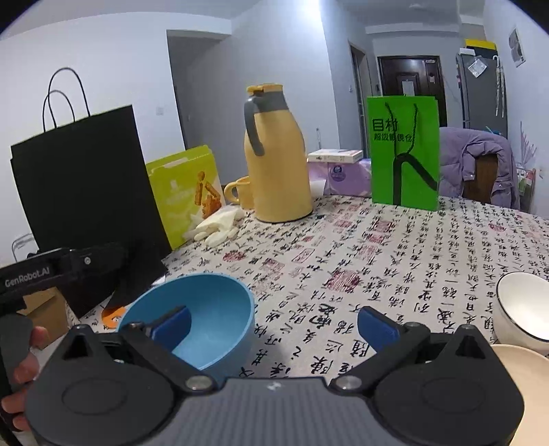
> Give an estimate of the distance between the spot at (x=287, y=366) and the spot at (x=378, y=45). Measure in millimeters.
5420 millimeters.
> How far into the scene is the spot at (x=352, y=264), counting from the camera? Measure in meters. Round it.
0.40 meters.
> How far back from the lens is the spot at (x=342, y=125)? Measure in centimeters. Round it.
276 centimeters.
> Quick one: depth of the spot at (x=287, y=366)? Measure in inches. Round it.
10 inches.
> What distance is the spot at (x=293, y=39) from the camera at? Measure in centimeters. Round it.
230 centimeters.
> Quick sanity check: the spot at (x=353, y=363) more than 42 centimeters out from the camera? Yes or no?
No.
